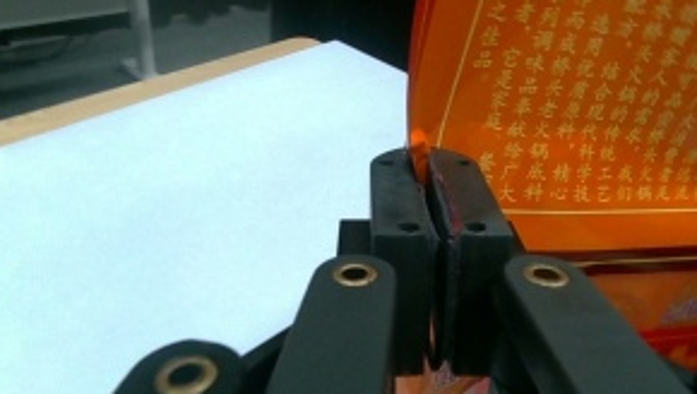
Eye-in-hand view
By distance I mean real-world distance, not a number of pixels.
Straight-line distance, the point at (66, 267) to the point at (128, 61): 167.2 cm.
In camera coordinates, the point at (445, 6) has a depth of 10.1 cm.
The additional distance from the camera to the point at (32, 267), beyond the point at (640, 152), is 15.9 cm.
